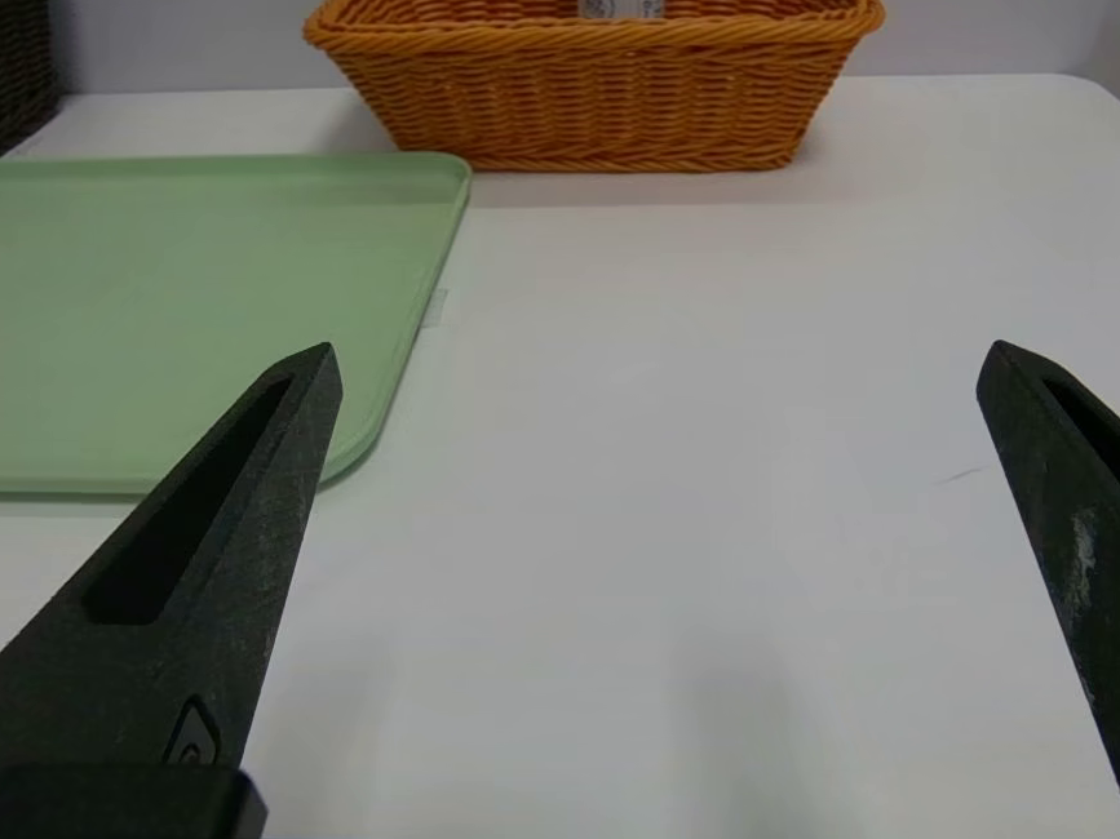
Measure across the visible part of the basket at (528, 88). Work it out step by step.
Actual size ~ 25.5 cm
Edges: (341, 70), (850, 51)
Size in the image = sqrt((850 - 341)**2 + (70 - 51)**2) = 509 px
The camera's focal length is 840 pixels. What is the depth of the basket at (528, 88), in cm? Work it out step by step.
Depth = focal length * actual size / size in the image = 840 * 25.5 / 509 = 42.1 cm
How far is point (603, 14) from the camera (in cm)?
47.0
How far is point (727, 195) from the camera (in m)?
0.451
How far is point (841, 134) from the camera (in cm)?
51.2
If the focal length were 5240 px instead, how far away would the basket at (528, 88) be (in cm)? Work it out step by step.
Depth = focal length * actual size / size in the image = 5240 * 25.5 / 509 = 262.5 cm
